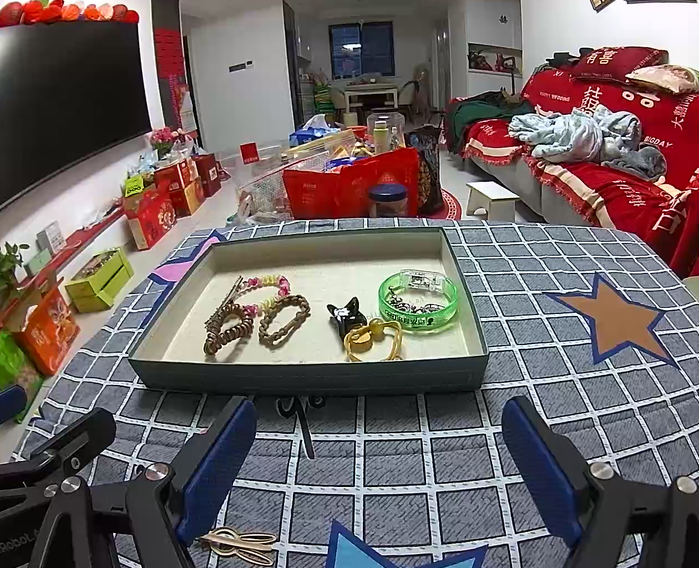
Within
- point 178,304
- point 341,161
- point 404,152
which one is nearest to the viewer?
point 178,304

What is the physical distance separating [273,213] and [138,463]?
761 mm

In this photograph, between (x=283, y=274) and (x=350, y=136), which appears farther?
(x=350, y=136)

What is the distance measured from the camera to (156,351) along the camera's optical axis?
0.283 metres

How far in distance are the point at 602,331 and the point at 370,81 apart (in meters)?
6.222

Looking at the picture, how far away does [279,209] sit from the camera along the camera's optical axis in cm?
87.7

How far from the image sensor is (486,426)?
0.656ft

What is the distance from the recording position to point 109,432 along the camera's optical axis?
0.120 metres

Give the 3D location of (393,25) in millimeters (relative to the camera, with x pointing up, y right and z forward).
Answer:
(4574, 651, 4693)

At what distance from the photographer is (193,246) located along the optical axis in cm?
49.4

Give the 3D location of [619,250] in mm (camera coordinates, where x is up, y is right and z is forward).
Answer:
(56, 381, 373)

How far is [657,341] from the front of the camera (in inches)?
9.01

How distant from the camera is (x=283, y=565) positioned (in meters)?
0.137

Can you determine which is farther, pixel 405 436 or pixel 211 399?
pixel 211 399

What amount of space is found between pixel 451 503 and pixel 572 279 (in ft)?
0.951

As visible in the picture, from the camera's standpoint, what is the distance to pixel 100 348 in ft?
1.018

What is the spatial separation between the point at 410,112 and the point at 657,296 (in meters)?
5.872

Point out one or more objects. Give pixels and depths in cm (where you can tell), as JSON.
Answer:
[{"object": "gold hair clip", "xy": [237, 541], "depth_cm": 14.8}, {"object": "jar", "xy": [386, 200], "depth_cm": 76.1}, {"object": "yellow hair tie", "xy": [373, 339]}, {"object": "red sofa", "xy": [687, 148]}, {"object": "shallow grey-green tray", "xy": [309, 372], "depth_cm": 22.4}, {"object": "grey checked cloth", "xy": [553, 375], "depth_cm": 22.6}]
